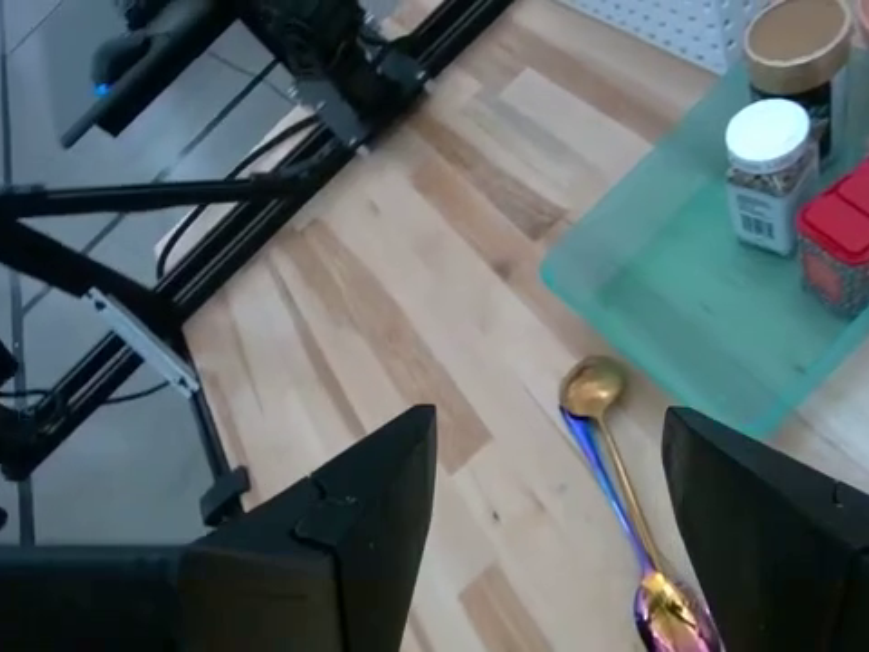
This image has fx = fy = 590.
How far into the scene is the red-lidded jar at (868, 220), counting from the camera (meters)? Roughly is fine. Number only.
0.32
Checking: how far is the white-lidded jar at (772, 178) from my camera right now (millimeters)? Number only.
343
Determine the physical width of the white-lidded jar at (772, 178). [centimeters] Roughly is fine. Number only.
5
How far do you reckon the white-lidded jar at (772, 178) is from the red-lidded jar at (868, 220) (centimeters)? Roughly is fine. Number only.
6
